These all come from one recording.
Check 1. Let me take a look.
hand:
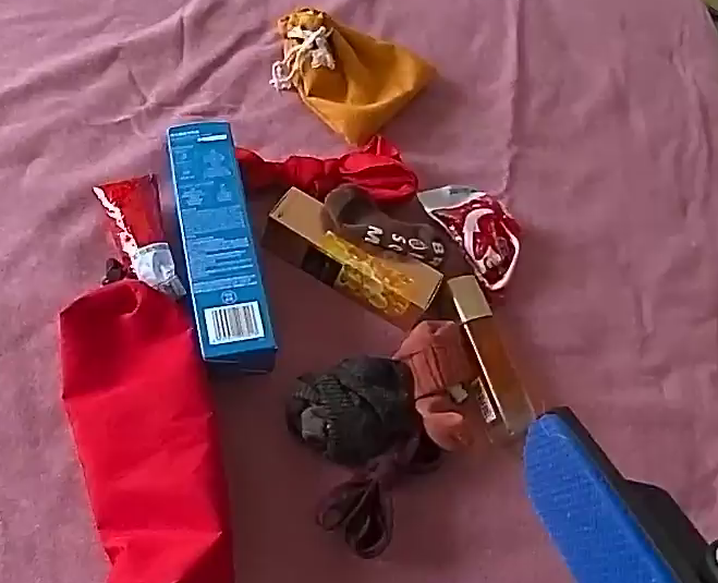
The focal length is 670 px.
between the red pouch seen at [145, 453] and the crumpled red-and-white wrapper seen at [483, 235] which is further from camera crumpled red-and-white wrapper
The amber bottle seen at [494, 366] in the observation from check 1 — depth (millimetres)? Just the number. 461
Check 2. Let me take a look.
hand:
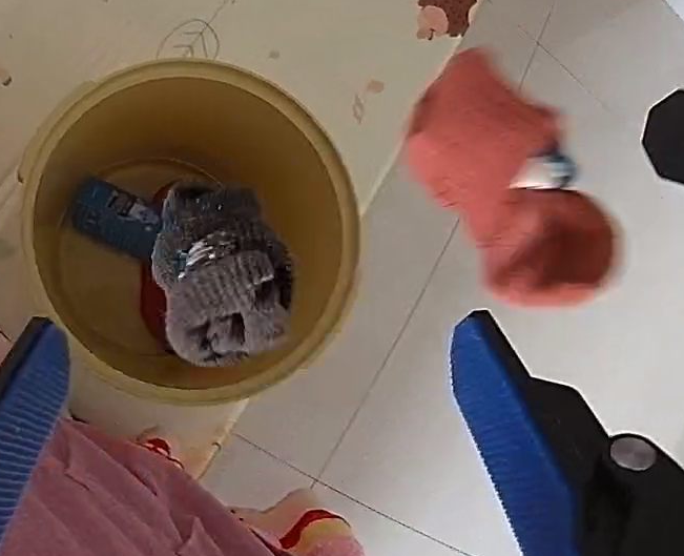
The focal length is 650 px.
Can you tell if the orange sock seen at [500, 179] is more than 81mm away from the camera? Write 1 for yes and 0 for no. 1
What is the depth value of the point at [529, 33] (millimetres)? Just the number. 1039
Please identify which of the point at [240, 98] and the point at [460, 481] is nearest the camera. point at [240, 98]
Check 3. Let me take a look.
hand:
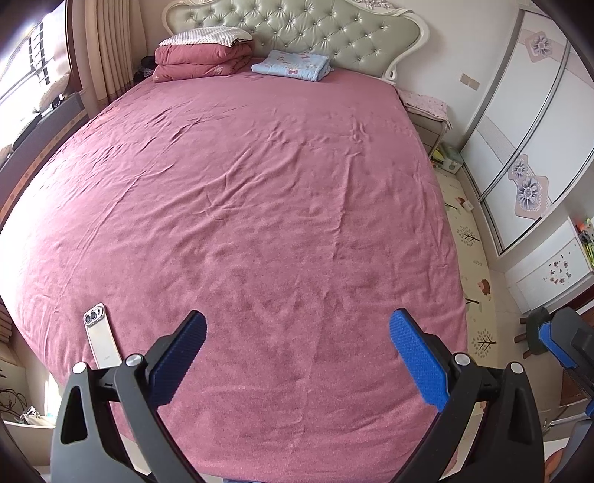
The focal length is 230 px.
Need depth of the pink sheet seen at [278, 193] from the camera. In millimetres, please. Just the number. 571
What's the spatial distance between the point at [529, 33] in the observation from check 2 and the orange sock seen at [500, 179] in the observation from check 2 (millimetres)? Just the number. 971
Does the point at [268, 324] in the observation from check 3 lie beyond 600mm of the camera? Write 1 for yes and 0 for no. 0
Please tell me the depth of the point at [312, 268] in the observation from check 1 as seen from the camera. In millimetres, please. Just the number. 480
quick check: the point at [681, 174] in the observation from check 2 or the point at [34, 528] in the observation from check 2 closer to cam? point at [681, 174] in the observation from check 2
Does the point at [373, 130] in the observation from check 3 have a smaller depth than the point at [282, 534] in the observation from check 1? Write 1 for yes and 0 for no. 0
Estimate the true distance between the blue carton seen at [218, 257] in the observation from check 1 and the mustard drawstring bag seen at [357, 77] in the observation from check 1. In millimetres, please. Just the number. 239
